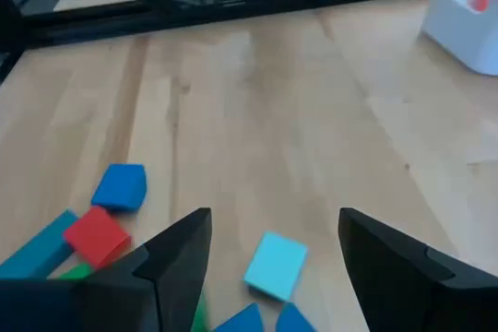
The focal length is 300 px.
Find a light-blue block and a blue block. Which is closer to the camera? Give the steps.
Light-blue block: pixel (275, 266), depth ≈ 18.4 cm
Blue block: pixel (121, 184), depth ≈ 22.9 cm
Comparison: 18.4 < 22.9
Closer: light-blue block
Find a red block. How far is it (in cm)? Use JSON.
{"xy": [97, 234], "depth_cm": 20.4}
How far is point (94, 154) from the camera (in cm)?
28.2
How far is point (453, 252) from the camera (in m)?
0.196
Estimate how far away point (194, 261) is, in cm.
8.2
